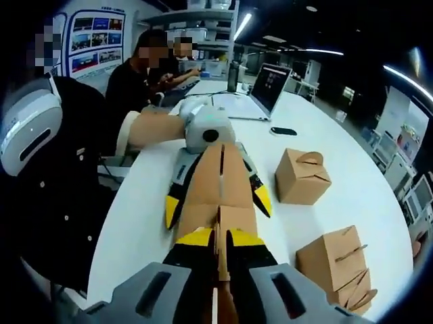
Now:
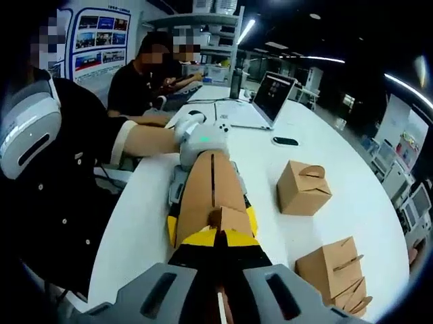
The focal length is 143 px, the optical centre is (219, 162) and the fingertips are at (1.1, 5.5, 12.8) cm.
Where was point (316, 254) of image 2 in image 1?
[317, 243]
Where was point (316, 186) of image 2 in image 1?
[315, 173]
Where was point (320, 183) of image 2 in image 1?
[318, 170]
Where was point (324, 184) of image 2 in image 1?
[323, 171]
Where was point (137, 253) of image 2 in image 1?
[135, 246]
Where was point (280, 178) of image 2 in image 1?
[278, 167]
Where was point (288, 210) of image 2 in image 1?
[287, 200]
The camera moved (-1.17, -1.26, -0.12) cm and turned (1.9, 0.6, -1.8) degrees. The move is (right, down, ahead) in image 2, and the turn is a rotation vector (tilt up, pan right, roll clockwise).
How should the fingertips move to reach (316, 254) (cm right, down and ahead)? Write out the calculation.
Same point in image 1: (317, 243)
Lens distortion: too large to triangulate
Depth ~ 15.1 cm
Right of the camera ~ 15.3 cm
Down from the camera ~ 14.6 cm
From the fingertips = (right, down, depth) - fingertips = (15.3, 14.6, 15.1) - (1.1, 5.5, 12.8) = (14.2, 9.1, 2.3) cm
Would closing now pinch that exact spot? no
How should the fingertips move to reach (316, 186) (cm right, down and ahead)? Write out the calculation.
Same point in image 1: (315, 173)
Lens distortion: too large to triangulate
Depth ~ 24.0 cm
Right of the camera ~ 19.8 cm
Down from the camera ~ 5.0 cm
From the fingertips = (right, down, depth) - fingertips = (19.8, 5.0, 24.0) - (1.1, 5.5, 12.8) = (18.7, -0.5, 11.2) cm
Would closing now pinch that exact spot? no
